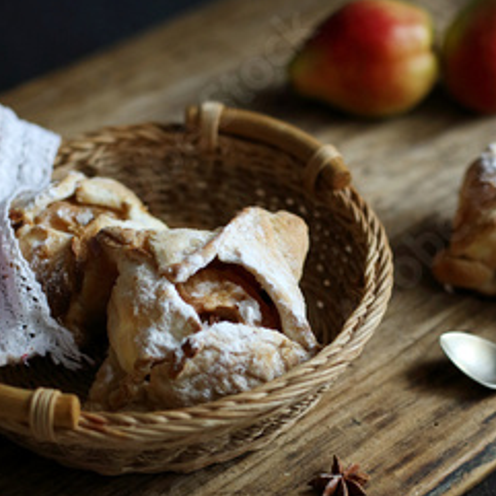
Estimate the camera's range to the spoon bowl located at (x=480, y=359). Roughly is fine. 76 cm
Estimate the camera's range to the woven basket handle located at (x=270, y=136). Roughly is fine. 79 cm
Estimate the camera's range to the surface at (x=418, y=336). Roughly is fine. 78 cm
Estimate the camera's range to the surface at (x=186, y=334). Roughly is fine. 67 cm
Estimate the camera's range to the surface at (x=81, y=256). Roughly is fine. 71 cm
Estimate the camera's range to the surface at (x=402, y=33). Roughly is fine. 91 cm
